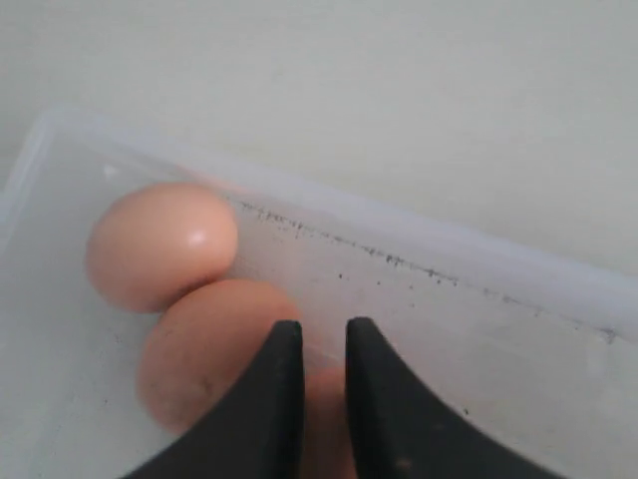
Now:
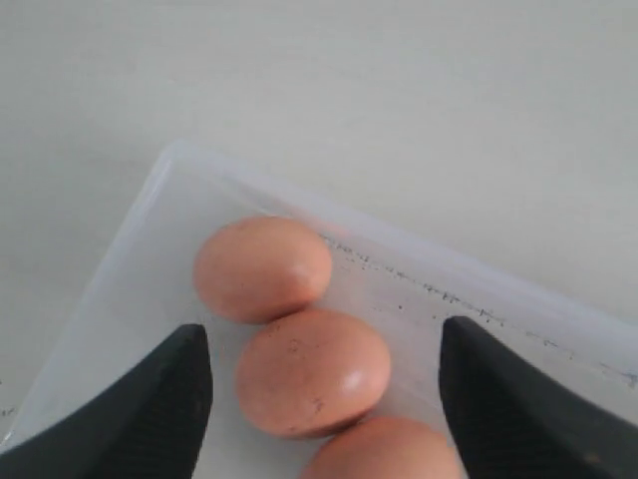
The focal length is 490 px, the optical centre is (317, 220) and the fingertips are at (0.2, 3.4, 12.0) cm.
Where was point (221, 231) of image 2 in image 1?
[114, 205]
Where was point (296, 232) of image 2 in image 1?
[197, 200]
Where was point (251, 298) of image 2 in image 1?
[146, 282]
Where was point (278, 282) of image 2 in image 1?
[174, 261]
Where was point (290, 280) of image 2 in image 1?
[188, 257]
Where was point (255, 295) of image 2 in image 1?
[150, 278]
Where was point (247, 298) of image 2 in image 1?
[142, 283]
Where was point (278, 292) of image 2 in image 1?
[175, 272]
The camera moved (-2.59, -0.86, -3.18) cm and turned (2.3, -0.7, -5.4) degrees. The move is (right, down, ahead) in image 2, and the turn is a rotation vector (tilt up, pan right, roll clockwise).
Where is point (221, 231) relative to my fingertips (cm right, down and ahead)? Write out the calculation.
Same point in image 1: (114, 205)
Lens distortion: small
With the camera's turn undone = (114, 205) rotated by (-2.3, 0.7, 5.4) degrees = (123, 206)
Shift in x = 123 − 221 = -98 px
Pixels from centre = 123 − 317 = -194 px
Depth = (focal length × move right − pixels from centre × move ahead) / shift = (490 × (-2.59) − (-194) × (-3.18)) / (-98) = (-1269.1 − 616.92) / (-98) = -1886.02 / (-98) = 19.2 cm
Right of the camera = (x − centre x) × depth / focal length = (221 − 317) × 19.2 / 490 = -3.8 cm
Down from the camera = (y − centre y) × depth / focal length = (231 − 220) × 19.2 / 490 = 0.4 cm
From the fingertips = (right, down, depth) − fingertips = (-3.8, 0.4, 19.2) − (0.2, 3.4, 12.0) = (-4.0, -3.0, 7.2) cm
Is that point where the fingertips would close? no
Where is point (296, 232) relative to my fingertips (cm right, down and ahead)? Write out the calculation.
Same point in image 1: (197, 200)
Lens distortion: small
With the camera's turn undone = (197, 200) rotated by (-2.3, 0.7, 5.4) degrees = (205, 209)
Shift in x = 205 − 296 = -91 px
Pixels from centre = 205 − 317 = -112 px
Depth = (focal length × move right − pixels from centre × move ahead) / shift = (490 × (-2.59) − (-112) × (-3.18)) / (-91) = (-1269.1 − 356.16) / (-91) = -1625.26 / (-91) = 17.9 cm
Right of the camera = (x − centre x) × depth / focal length = (296 − 317) × 17.9 / 490 = -0.8 cm
Down from the camera = (y − centre y) × depth / focal length = (232 − 220) × 17.9 / 490 = 0.4 cm
From the fingertips = (right, down, depth) − fingertips = (-0.8, 0.4, 17.9) − (0.2, 3.4, 12.0) = (-1.0, -3.0, 5.9) cm
Is that point where the fingertips would close? no
